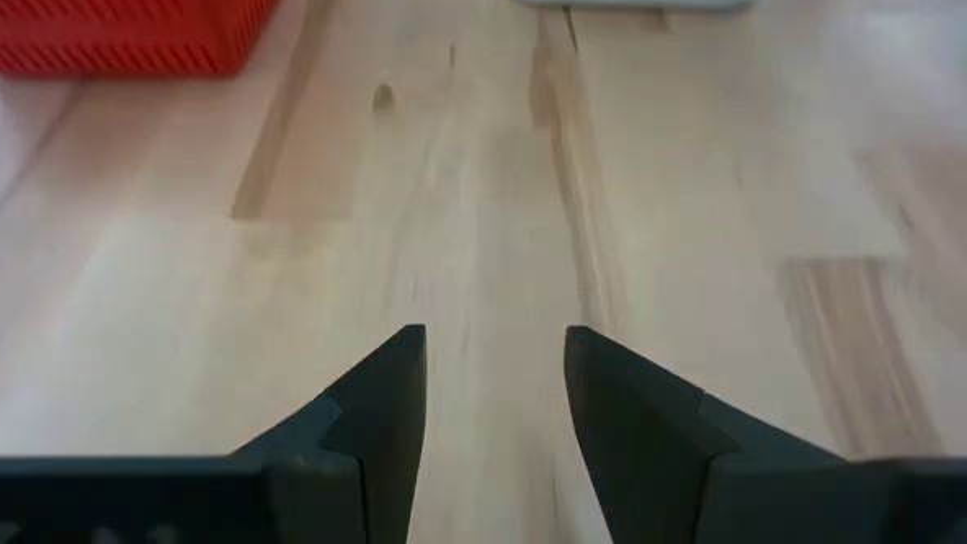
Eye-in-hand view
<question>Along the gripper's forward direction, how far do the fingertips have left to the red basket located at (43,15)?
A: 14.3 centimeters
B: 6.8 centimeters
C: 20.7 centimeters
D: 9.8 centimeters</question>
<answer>A</answer>
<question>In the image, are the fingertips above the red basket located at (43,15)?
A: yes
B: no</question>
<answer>B</answer>
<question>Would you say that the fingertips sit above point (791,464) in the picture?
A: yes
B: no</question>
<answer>A</answer>
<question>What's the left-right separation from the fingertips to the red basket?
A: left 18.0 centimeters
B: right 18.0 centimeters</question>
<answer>A</answer>
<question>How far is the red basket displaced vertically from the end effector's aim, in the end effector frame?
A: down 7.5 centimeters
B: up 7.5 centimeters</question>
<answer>B</answer>
